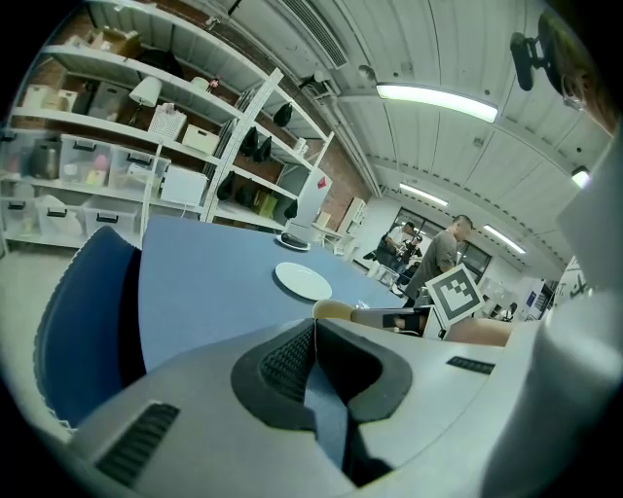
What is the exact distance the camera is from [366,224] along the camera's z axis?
4.901 metres

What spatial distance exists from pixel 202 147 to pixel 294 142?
1.548 m

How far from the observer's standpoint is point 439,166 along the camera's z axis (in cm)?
203.7

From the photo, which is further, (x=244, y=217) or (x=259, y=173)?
(x=259, y=173)

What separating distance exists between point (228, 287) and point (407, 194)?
5212 mm

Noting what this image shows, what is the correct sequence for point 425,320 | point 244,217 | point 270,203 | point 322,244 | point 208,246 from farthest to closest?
point 322,244 > point 270,203 > point 244,217 > point 208,246 > point 425,320

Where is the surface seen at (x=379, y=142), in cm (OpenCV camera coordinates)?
(137.3, -213.7, 248.5)

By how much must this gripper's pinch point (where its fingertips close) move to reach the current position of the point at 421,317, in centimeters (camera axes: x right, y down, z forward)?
(13.5, 4.0, 4.6)

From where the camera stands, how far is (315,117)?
1.920 meters

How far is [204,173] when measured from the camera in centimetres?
129.8

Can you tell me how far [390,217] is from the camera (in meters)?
4.481

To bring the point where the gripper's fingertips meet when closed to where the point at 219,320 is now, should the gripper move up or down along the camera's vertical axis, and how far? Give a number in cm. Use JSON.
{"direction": "down", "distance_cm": 4.2}

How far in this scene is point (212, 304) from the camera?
17.5 cm

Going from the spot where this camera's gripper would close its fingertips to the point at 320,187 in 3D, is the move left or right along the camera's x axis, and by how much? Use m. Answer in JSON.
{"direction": "right", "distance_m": 0.116}

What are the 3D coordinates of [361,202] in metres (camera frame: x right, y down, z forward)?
(1.412, -1.253, 3.974)

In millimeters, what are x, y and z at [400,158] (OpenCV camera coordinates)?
(1892, -1900, 2585)

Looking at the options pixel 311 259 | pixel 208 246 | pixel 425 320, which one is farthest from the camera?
pixel 311 259

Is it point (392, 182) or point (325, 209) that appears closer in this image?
point (325, 209)

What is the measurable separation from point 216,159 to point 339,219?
3.488 meters

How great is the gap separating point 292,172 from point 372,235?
3.756m

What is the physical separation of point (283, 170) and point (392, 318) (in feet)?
7.422

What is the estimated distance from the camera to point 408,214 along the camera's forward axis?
13.904ft

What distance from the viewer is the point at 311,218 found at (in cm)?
221.9

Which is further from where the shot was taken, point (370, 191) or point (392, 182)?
point (370, 191)

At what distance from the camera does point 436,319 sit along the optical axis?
0.137 m

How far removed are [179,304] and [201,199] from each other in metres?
1.332

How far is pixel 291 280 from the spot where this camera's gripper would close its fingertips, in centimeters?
23.3
